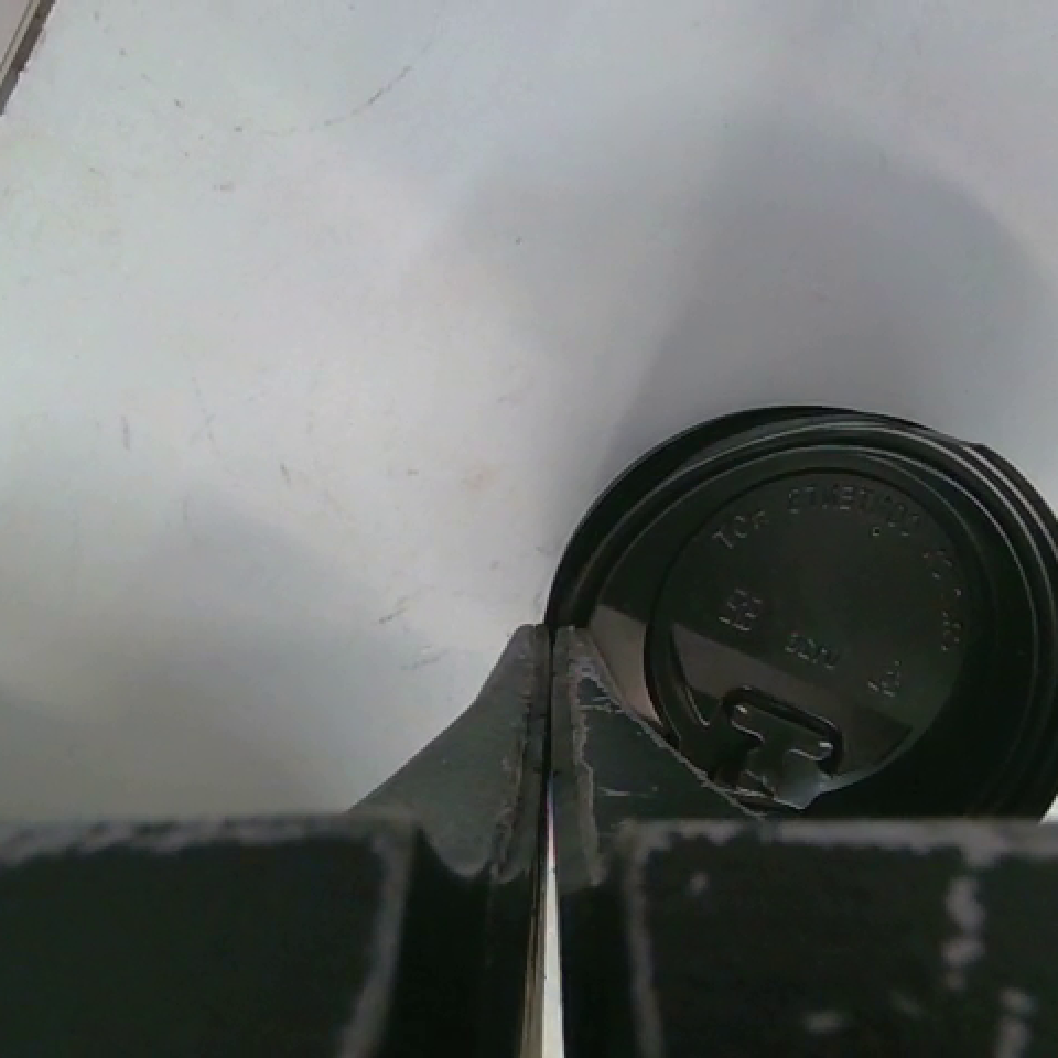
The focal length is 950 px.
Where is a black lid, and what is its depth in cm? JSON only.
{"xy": [821, 585], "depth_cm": 16.3}
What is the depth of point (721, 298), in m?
0.173
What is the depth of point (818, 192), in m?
0.165
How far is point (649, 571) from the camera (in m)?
0.160
